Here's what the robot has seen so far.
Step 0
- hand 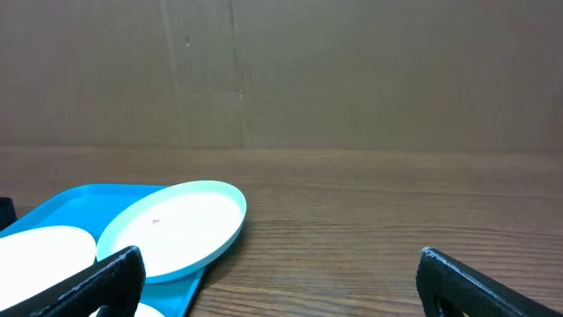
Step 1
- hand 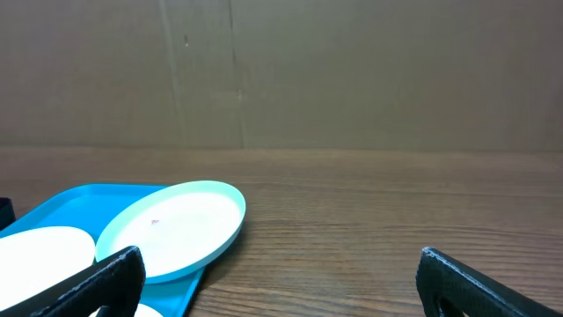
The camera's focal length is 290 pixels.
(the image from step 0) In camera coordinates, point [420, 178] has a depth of 19.3 in.
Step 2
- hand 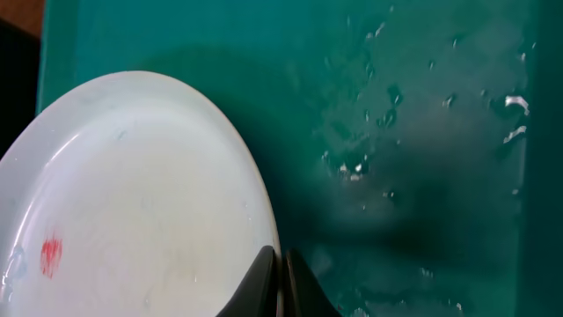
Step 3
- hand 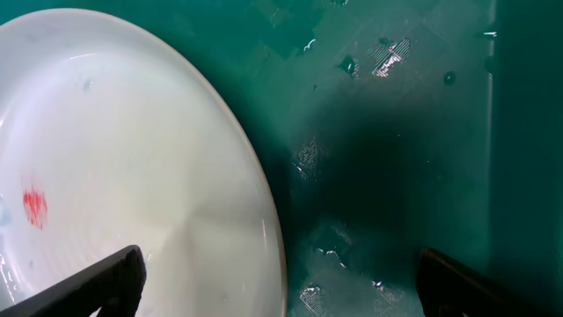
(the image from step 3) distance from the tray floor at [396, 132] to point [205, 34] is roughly 3.2 in
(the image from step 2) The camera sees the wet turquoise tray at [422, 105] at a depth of 4.6 in.
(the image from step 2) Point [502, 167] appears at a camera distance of 4.2 in.
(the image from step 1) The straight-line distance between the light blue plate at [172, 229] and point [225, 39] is 15.0 in.
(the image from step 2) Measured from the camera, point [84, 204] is 5.9 in away.
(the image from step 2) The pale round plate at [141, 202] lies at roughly 5.5 in from the camera.
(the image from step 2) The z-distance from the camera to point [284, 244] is 5.4 in.
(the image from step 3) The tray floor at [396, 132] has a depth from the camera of 3.8 in.
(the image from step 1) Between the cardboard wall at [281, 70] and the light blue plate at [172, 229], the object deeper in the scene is the cardboard wall.
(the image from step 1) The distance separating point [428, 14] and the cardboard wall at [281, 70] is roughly 11.0 in.
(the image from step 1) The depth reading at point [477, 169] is 20.1 in.
